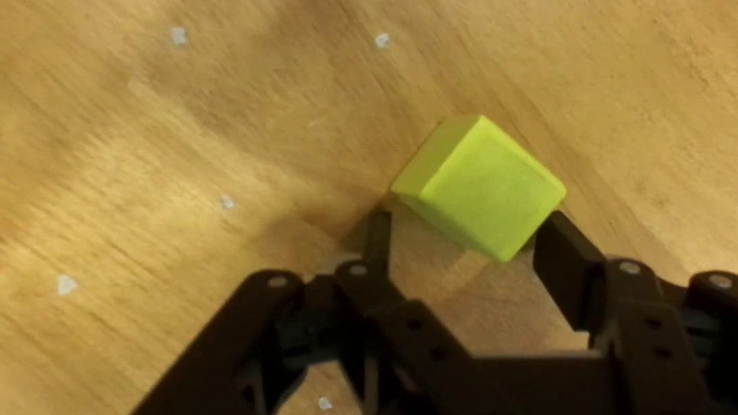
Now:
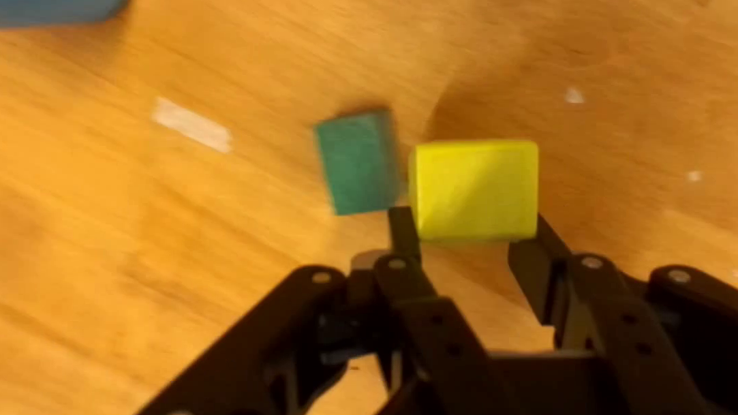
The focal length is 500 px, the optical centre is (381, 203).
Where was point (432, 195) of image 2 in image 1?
moved
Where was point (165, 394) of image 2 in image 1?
on the gripper
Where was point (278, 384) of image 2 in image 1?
on the gripper
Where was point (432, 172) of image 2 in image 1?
moved
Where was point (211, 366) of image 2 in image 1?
on the gripper
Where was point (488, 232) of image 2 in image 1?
moved
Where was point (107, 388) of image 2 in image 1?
out of view
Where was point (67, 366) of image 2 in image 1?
out of view
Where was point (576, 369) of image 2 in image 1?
on the gripper
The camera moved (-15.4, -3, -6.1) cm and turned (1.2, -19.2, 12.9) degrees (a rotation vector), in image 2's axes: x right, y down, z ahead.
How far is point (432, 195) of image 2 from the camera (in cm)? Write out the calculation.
In image 1: it moved, so can't triangulate
Estimated depth ≈ 14.7 cm
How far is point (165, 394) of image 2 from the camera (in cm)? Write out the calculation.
In image 1: it moves with the camera, so can't triangulate
Estimated depth ≈ 8.3 cm
